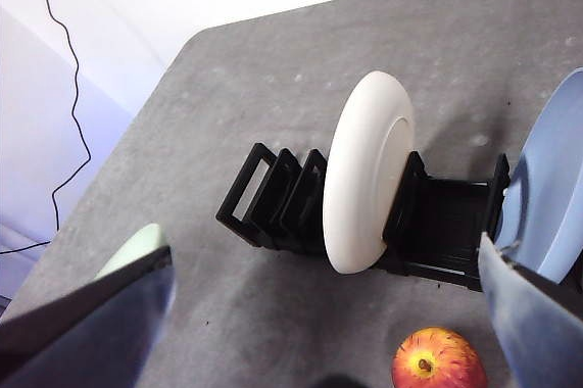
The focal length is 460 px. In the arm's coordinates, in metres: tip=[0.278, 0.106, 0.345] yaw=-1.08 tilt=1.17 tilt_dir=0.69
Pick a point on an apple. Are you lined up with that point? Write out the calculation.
Apple: pixel (437, 371)
Spot straight below the gripper: below the image
Error right in the image ≈ -0.034 m
Error up in the image ≈ 0.062 m
Image right, in the arm's axes = (cos(yaw), sin(yaw)) = (cos(-1.08), sin(-1.08)) = (0.471, -0.882)
Image up, in the arm's axes = (-sin(yaw), cos(yaw)) = (0.882, 0.471)
Move = error right × image right + error up × image up = -0.034 × (0.471, -0.882) + 0.062 × (0.882, 0.471) = (0.039, 0.059) m
Goal = tip + move = (0.278, 0.106) + (0.039, 0.059) = (0.317, 0.165) m
Length of the move = √(0.039² + 0.059²) = 0.071 m
Lined up (within 0.02 m)? 0.071 ≥ 0.02, so no
